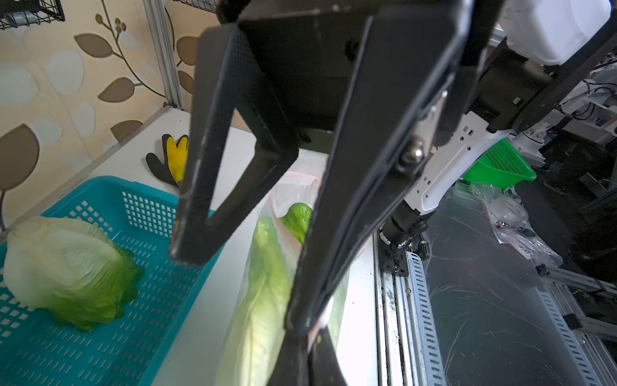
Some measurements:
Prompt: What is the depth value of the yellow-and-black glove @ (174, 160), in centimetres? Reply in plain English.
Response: It's about 53.3 centimetres away.

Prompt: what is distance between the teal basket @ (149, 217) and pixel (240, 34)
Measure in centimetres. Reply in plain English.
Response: The distance is about 44.3 centimetres.

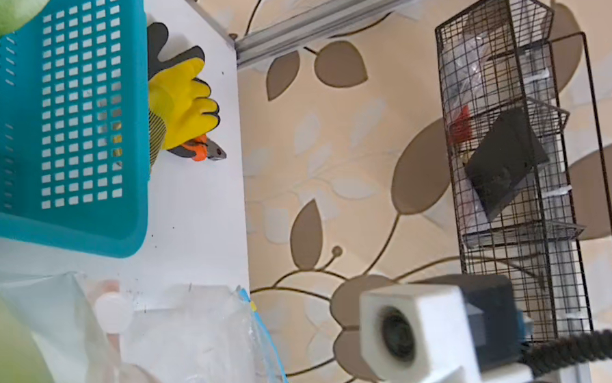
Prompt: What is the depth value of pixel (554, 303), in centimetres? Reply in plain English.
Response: It's about 62.2 centimetres away.

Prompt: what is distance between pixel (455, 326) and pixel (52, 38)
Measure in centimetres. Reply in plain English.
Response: The distance is about 38.3 centimetres.

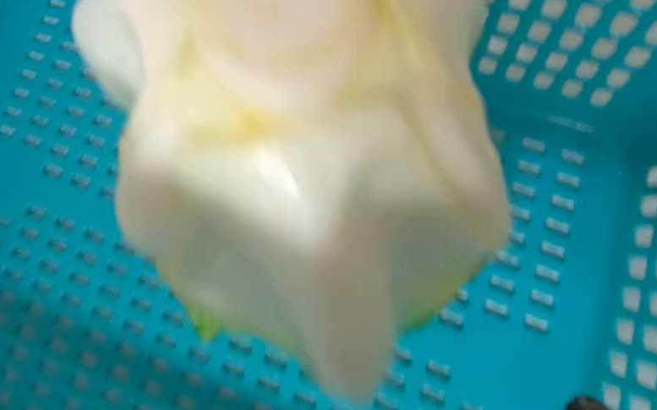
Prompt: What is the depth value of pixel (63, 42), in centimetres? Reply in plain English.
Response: It's about 25.1 centimetres away.

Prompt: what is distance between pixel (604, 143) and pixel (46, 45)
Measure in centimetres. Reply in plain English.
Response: The distance is about 24.8 centimetres.

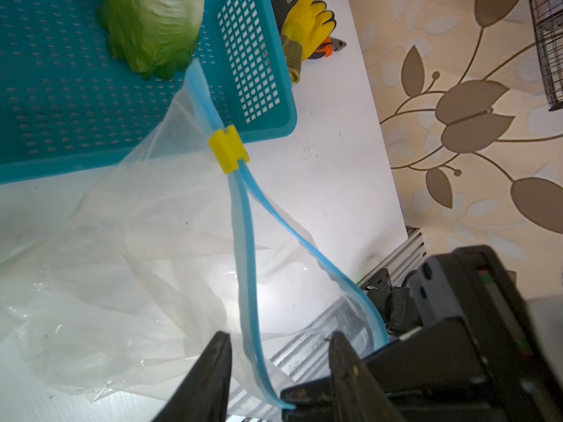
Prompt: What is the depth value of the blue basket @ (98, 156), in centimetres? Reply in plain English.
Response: It's about 20.3 centimetres away.

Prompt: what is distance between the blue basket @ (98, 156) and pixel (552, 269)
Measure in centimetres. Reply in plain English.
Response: The distance is about 84.8 centimetres.

